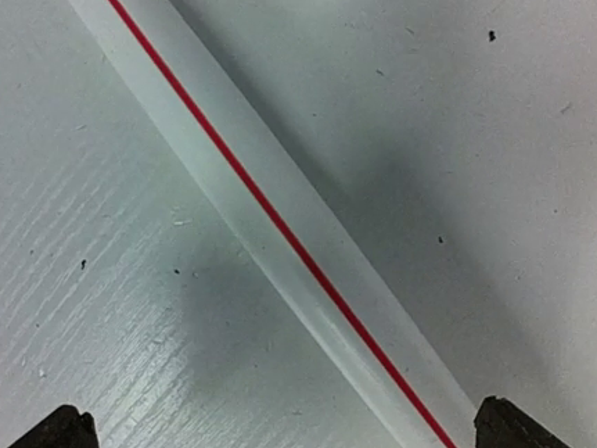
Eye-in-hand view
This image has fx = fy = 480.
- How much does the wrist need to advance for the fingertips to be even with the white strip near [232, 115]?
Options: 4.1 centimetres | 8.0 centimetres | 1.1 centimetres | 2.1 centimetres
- 8.0 centimetres
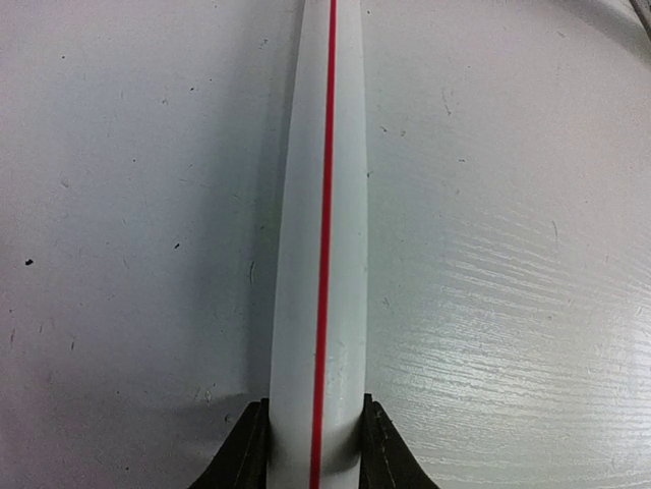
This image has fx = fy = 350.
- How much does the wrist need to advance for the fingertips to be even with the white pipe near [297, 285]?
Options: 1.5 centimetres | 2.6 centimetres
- 2.6 centimetres
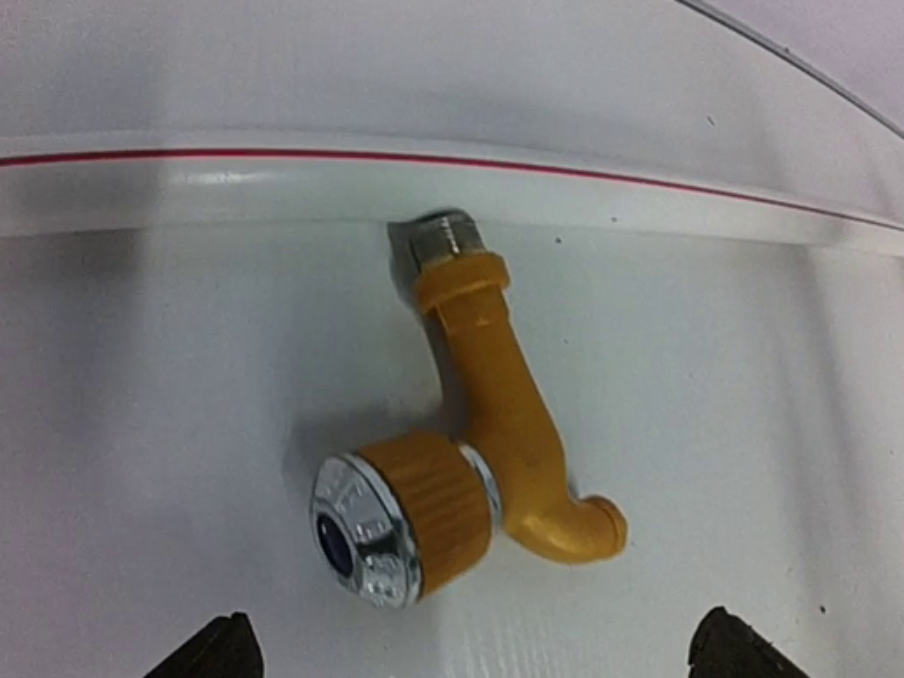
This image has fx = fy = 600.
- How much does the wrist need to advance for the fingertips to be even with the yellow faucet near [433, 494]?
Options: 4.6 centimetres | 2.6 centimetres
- 4.6 centimetres
